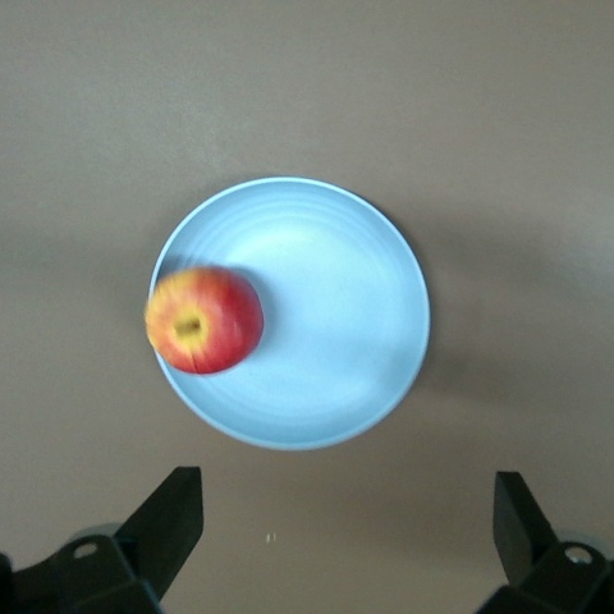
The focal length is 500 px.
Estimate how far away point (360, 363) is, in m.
0.381
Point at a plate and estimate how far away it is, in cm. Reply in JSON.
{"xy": [338, 331], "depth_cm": 37.5}
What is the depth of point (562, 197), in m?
0.363
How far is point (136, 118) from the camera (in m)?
0.340
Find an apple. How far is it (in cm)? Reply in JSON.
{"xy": [204, 320], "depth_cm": 32.2}
